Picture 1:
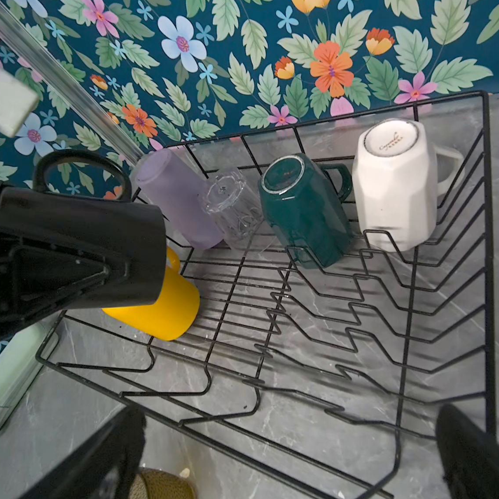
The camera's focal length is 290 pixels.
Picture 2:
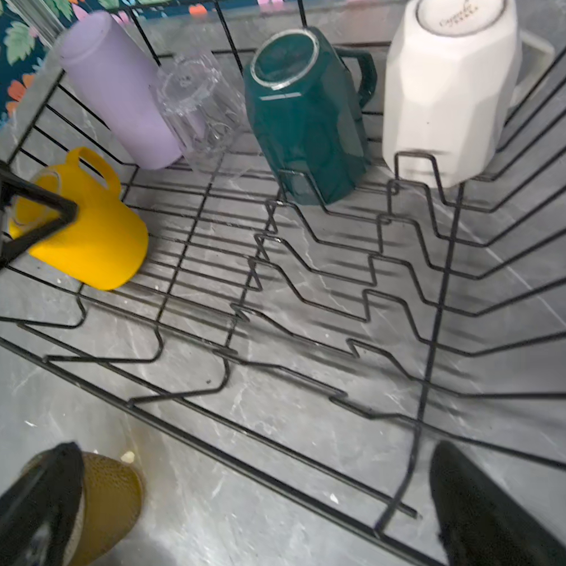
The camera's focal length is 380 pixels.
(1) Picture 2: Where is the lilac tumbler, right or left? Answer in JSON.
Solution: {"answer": "left"}
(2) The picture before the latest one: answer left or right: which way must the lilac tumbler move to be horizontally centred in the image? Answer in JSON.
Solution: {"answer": "right"}
